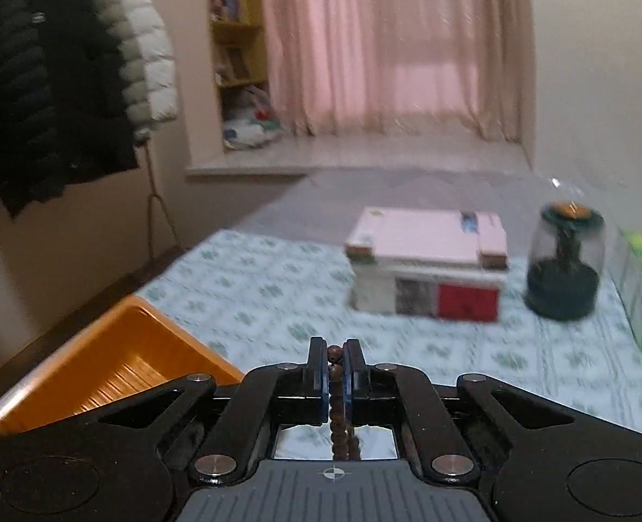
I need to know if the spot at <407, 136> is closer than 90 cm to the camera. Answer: no
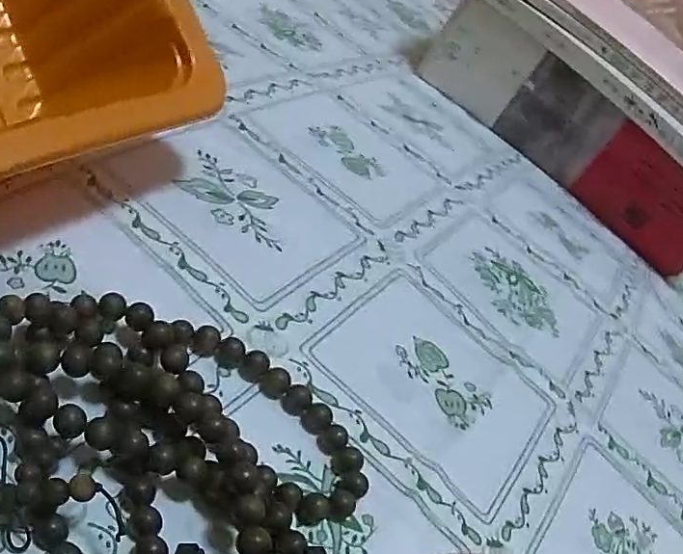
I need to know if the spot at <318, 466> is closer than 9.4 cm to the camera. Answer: no
